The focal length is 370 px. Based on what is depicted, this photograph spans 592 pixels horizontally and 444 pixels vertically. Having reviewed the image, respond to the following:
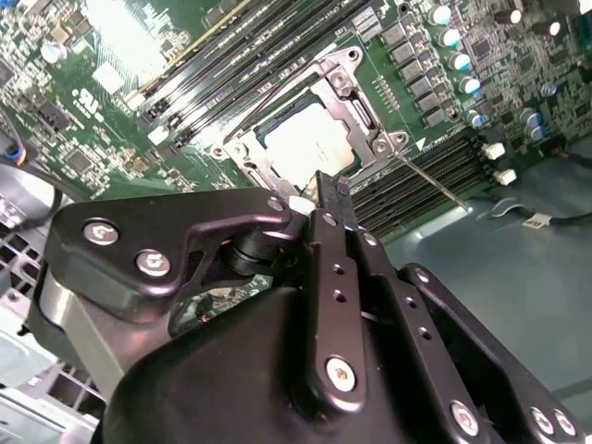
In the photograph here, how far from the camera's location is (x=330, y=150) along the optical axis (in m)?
0.213

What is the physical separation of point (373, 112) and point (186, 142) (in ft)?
0.350

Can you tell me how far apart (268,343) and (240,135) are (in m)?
0.158

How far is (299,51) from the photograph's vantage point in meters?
0.189

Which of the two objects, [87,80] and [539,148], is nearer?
[87,80]

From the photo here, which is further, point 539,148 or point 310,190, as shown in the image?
point 539,148

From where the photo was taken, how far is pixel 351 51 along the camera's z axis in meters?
0.192

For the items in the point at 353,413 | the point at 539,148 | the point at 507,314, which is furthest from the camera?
the point at 539,148

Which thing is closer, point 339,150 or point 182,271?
point 182,271

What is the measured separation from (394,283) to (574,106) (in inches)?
7.56

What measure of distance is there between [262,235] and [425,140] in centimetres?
15.0

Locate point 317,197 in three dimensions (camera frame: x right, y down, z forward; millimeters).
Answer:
(9, -9, 144)

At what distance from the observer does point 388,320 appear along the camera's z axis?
3.57 inches

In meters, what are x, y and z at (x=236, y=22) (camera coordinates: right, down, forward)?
(-0.030, -0.099, 0.182)

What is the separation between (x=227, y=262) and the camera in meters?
0.109

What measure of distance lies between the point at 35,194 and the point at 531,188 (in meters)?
0.321

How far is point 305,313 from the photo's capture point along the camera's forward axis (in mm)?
79

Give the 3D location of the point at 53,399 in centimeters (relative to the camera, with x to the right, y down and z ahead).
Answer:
(-14.9, 11.0, 22.2)

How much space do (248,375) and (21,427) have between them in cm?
25.0

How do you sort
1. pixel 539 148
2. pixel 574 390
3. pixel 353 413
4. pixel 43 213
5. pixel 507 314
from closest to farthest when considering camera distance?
1. pixel 353 413
2. pixel 574 390
3. pixel 507 314
4. pixel 539 148
5. pixel 43 213

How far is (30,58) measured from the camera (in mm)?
192

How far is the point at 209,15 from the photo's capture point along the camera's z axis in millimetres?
183

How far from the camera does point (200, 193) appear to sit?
10.1 centimetres
